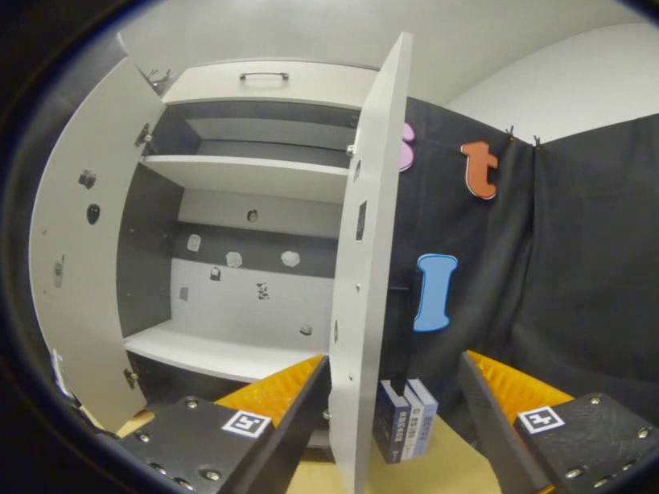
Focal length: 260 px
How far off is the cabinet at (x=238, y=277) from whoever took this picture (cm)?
About 69.1 centimeters

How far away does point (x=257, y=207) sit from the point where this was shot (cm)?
About 70.0 centimeters

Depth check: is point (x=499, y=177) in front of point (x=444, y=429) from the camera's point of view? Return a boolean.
False

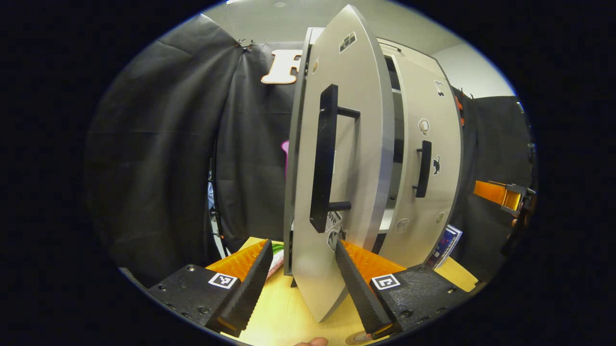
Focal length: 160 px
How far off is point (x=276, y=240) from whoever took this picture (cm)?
About 78.6 centimeters

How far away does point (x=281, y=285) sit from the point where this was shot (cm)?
About 41.4 centimeters

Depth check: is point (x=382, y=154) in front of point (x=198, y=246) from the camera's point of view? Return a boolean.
True

